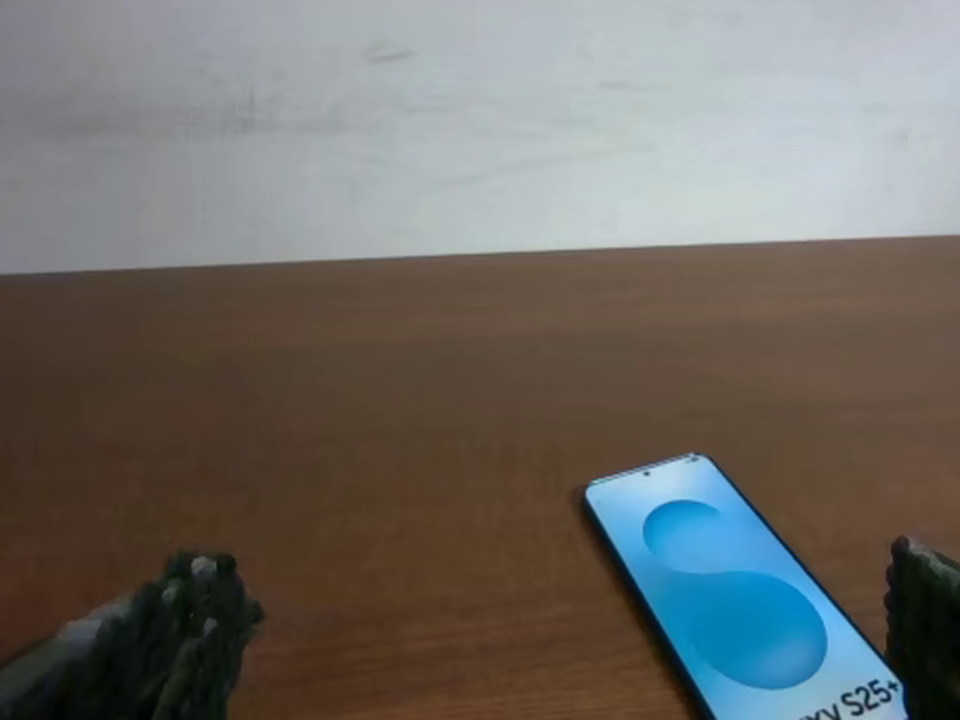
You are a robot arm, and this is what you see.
Along the camera's viewing axis, the phone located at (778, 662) is 27.0 cm out.
To point right at the phone, I need to shift 8.3 cm to the right and 16.0 cm down.
